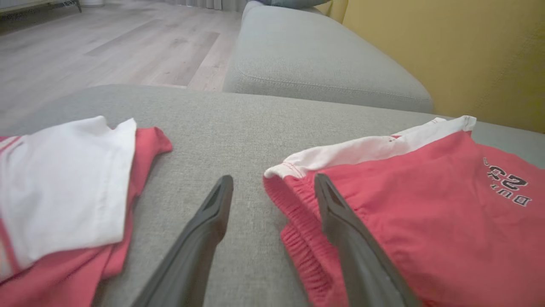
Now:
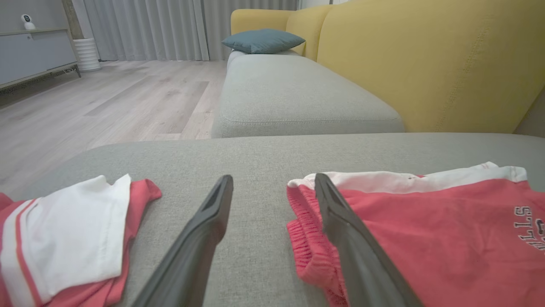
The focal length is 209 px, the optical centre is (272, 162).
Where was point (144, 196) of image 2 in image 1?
[152, 148]
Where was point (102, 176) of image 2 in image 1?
[101, 117]
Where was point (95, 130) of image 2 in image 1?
[95, 72]
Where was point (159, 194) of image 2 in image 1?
[169, 147]
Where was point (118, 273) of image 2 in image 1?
[119, 239]
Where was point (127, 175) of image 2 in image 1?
[131, 120]
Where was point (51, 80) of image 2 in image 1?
[50, 12]
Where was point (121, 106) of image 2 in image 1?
[123, 49]
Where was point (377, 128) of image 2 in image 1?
[405, 107]
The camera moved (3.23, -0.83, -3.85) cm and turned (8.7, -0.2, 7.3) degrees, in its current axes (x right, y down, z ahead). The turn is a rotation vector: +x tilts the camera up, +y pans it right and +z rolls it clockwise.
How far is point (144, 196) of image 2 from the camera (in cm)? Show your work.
Same point in image 1: (152, 148)
Lens distortion: small
With the camera's turn undone = (152, 148) rotated by (-8.7, 0.2, -7.3) degrees = (153, 195)
Shift in x = 153 − 144 = 9 px, too small to triangulate
Depth ≈ 21.6 cm
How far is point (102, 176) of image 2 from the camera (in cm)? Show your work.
Same point in image 1: (101, 117)
Lens distortion: small
With the camera's turn undone = (101, 117) rotated by (-8.7, 0.2, -7.3) degrees = (102, 171)
Shift in y = 171 − 176 = -5 px, too small to triangulate
Depth ≈ 22.8 cm
